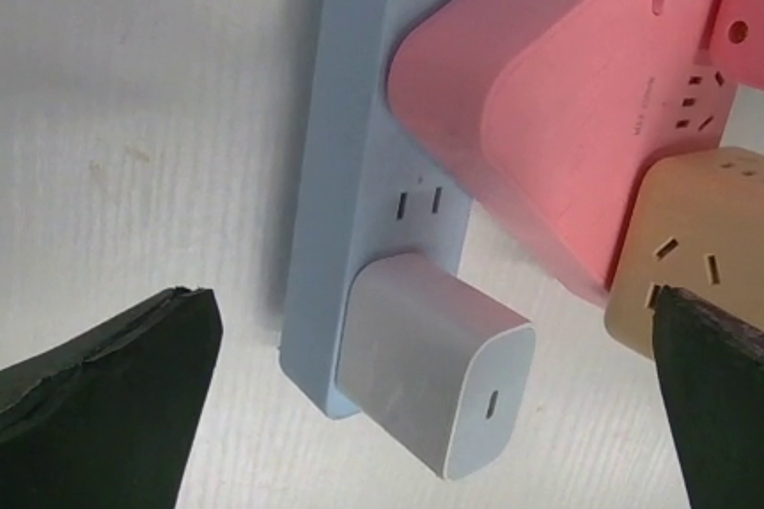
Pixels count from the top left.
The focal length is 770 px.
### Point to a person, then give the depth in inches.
Person not visible.

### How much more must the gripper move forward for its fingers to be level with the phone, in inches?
Not in the image.

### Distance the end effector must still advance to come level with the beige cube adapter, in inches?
Around 1.3 in.

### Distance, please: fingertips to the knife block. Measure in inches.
Can't see any knife block.

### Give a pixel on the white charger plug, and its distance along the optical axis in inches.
438,362, 7.2 in

